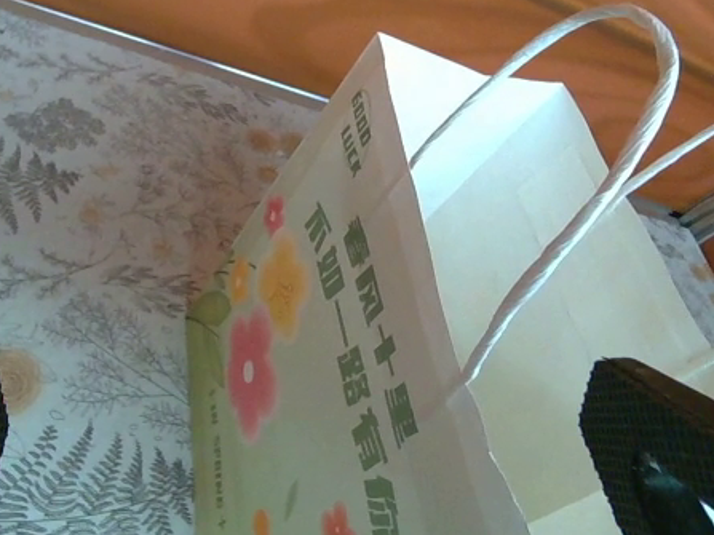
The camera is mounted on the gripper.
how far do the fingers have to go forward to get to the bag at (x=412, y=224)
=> 11.1 cm
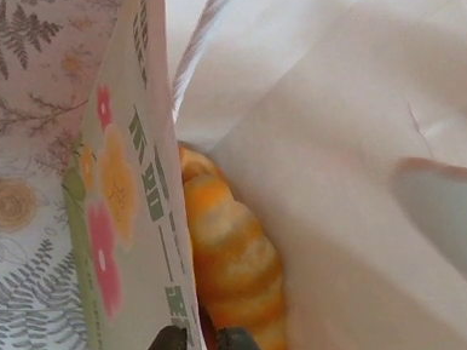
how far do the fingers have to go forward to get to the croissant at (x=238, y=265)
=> 15.4 cm
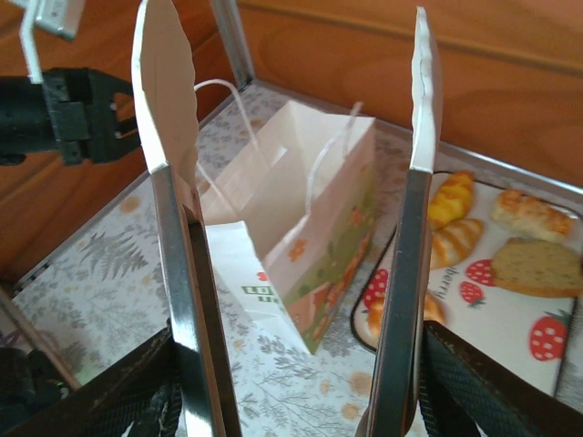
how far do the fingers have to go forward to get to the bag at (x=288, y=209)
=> 38.3 cm
